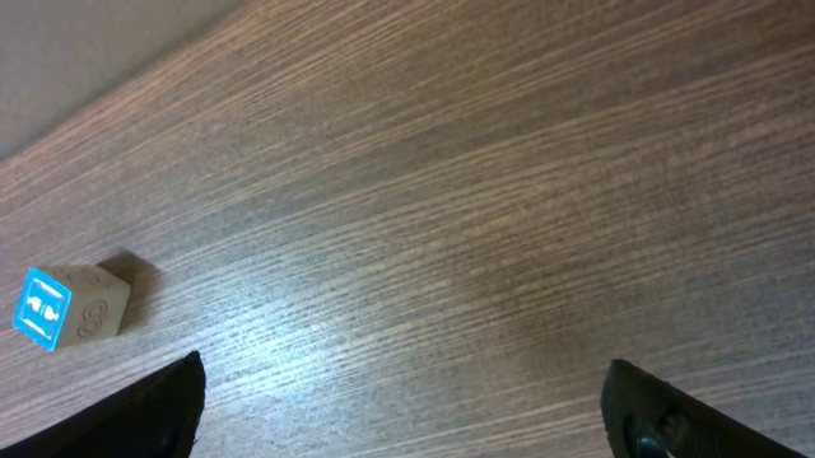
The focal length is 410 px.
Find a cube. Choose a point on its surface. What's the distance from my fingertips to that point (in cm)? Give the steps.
Where the fingertips would meet: pixel (402, 379), depth: about 9.5 cm
Cube: pixel (71, 303), depth: about 17.7 cm
Forward = object depth - fingertip depth = 17.7 - 9.5 = 8.2 cm
Right of the fingertips: about -14.4 cm
Down from the fingertips: about -0.2 cm
Distance = sqrt(forward^2 + right^2 + down^2) = sqrt(8.2^2 + (-14.4)^2 + (-0.2)^2) = 16.6 cm
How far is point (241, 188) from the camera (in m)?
0.190
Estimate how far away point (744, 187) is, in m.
0.138
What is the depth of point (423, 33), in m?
0.171
